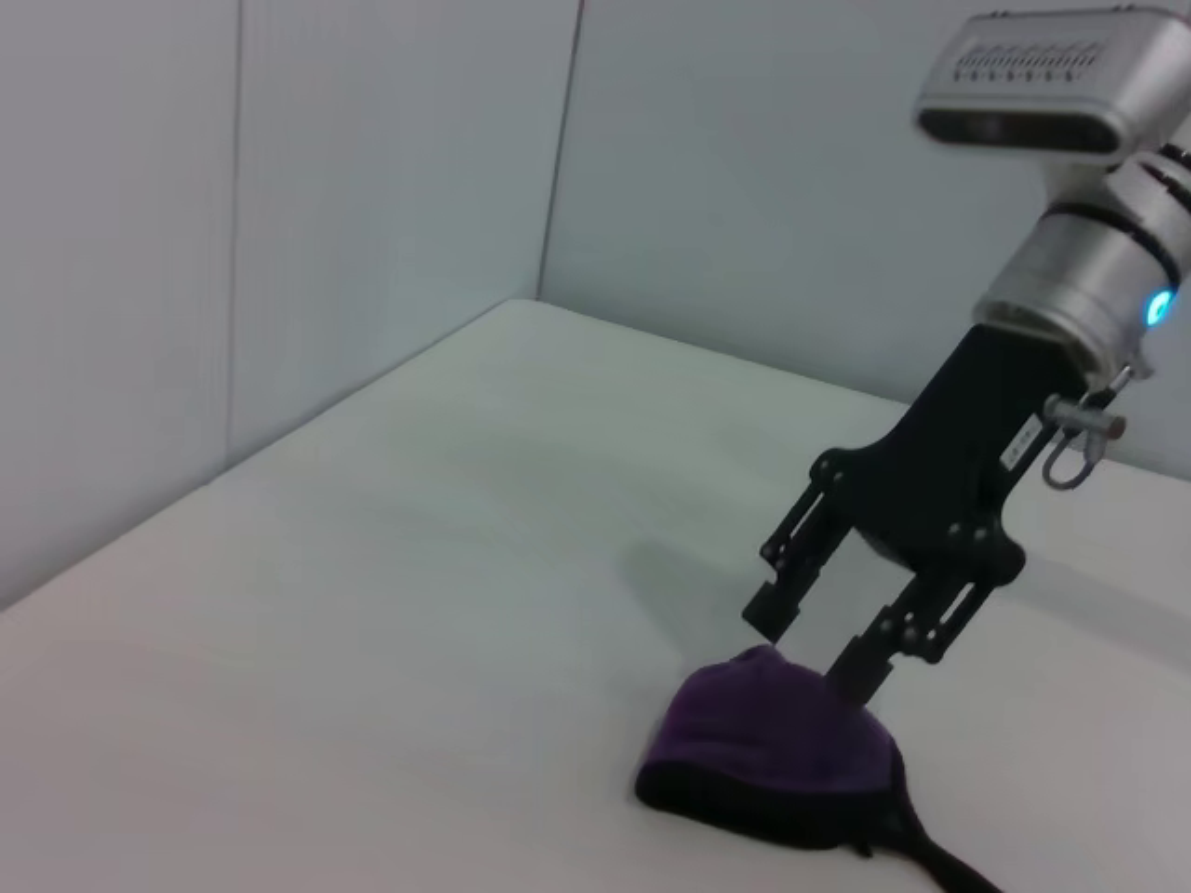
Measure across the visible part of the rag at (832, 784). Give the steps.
Actual span: about 5.7 cm
Endpoints: (813, 849), (857, 704)
Span in pixels = sqrt((857 - 813)^2 + (849 - 704)^2) = 152 px
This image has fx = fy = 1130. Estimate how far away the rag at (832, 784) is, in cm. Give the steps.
Depth = focal length * actual span / span in pixels = 1130 * 5.7 / 152 = 42.4 cm
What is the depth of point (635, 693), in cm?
47.0
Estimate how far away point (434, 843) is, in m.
0.381
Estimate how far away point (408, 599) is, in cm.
49.7
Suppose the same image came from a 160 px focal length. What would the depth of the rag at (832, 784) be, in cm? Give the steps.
Depth = focal length * actual span / span in pixels = 160 * 5.7 / 152 = 6.0 cm
